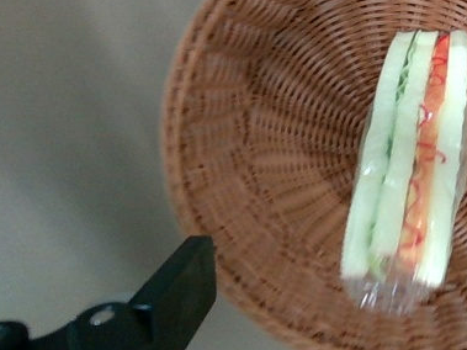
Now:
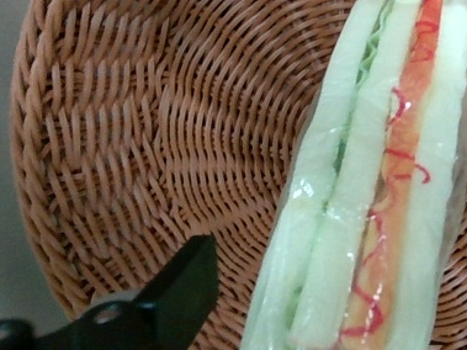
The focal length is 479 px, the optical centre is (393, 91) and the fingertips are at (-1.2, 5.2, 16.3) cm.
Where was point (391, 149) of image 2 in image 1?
[420, 143]
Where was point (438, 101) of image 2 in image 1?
[448, 112]
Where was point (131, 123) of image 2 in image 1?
[232, 132]
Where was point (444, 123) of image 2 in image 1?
[453, 125]
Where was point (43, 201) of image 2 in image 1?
[183, 186]
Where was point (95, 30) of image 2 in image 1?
[213, 69]
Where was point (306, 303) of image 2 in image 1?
[378, 231]
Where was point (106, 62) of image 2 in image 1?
[219, 90]
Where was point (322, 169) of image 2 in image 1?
[380, 156]
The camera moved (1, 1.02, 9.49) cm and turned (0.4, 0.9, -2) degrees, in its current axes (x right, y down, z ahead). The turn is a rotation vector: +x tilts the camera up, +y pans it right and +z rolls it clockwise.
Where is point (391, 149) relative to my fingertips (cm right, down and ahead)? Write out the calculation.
Match in image 1: (420, 143)
Lens distortion: small
Corrected for the turn = (420, 143) rotated by (-0.4, -0.9, 2) degrees = (411, 147)
Parallax in x = 411 - 391 = 20 px
Pixels from centre = 411 - 393 = 18 px
Depth = (focal length · move right - pixels from centre · move ahead) / parallax = (479 · 1 - 18 · 9.49) / 20 = (479 - 170.82) / 20 = 308.18 / 20 = 15.4 cm
Right of the camera = (x - centre x) · depth / focal length = (391 - 393) · 15.4 / 479 = -0.1 cm
Down from the camera = (y - centre y) · depth / focal length = (149 - 91) · 15.4 / 479 = 1.9 cm
Offset = (right, down, depth) - fingertips = (-0.1, 1.9, 15.4) - (-1.2, 5.2, 16.3) = (1.1, -3.3, -0.9) cm
Between the fingers? no
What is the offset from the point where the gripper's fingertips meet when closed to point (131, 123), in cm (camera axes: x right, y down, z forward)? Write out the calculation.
Match in image 1: (232, 132)
Lens distortion: small
Corrected for the turn = (232, 132) rotated by (-0.4, -0.9, 2) degrees = (222, 130)
Parallax in x = 222 - 131 = 91 px
Pixels from centre = 222 - 393 = -171 px
Depth = (focal length · move right - pixels from centre · move ahead) / parallax = (479 · 1 - (-171) · 9.49) / 91 = (479 - (-1622.79)) / 91 = 2101.79 / 91 = 23.1 cm
Right of the camera ≈ -12.8 cm
Down from the camera ≈ 1.6 cm
Offset = (right, down, depth) - fingertips = (-12.8, 1.6, 23.1) - (-1.2, 5.2, 16.3) = (-11.6, -3.6, 6.8) cm
Between the fingers? no
